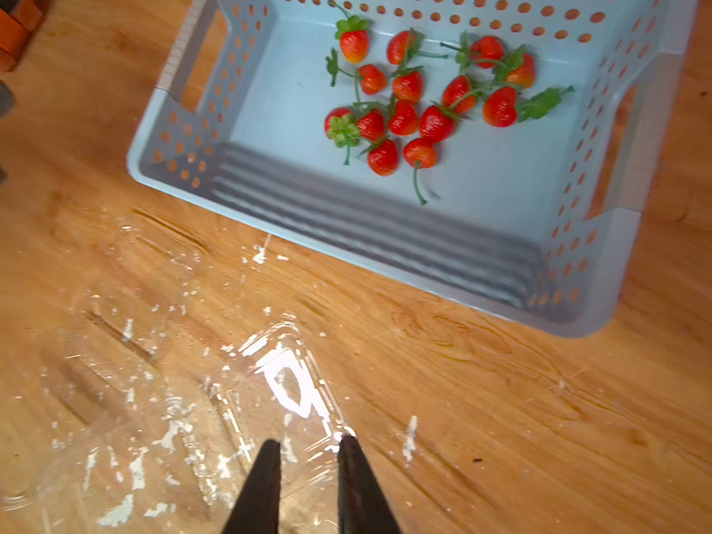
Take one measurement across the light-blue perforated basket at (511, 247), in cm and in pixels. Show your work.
Real size ≈ 30.5 cm
Opposite edges: (188, 14), (657, 155)
Size in the image = √((657 − 188)² + (155 − 14)²) = 490 px
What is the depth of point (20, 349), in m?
0.34
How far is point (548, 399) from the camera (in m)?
0.23
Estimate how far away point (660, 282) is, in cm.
22.4
